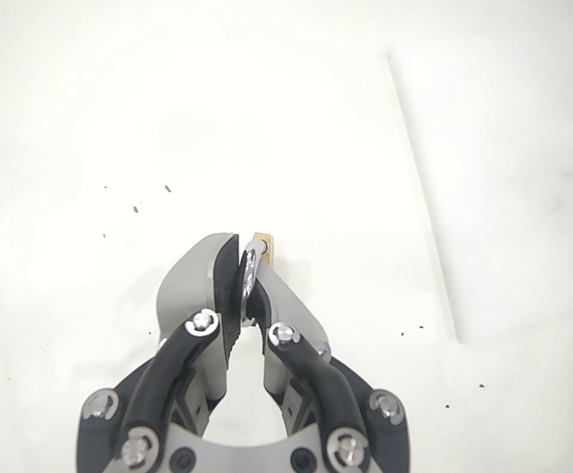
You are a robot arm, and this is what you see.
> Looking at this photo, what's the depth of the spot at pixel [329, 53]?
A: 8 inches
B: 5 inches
A
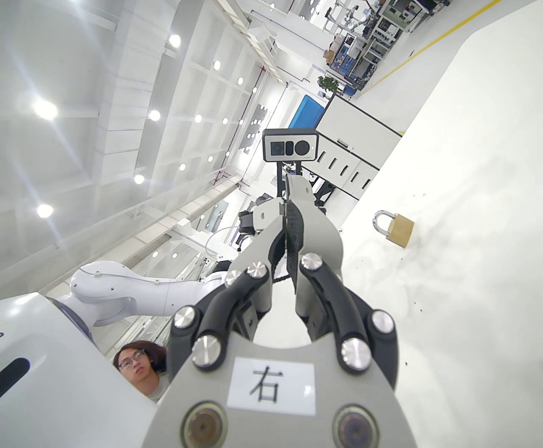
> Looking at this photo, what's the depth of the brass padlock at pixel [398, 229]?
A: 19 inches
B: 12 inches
B
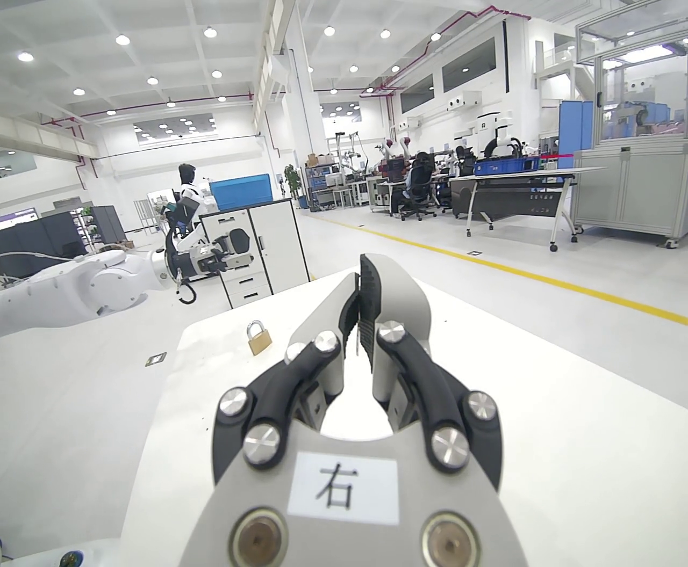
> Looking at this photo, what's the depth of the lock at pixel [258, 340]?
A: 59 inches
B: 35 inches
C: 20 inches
C
